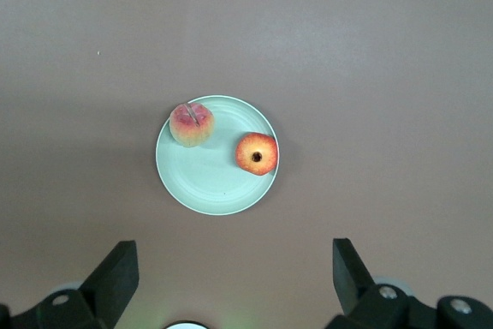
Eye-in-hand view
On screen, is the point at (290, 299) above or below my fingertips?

below

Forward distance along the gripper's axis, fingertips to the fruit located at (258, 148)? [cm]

40.2

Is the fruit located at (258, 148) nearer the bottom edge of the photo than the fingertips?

no

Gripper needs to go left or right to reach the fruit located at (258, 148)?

right

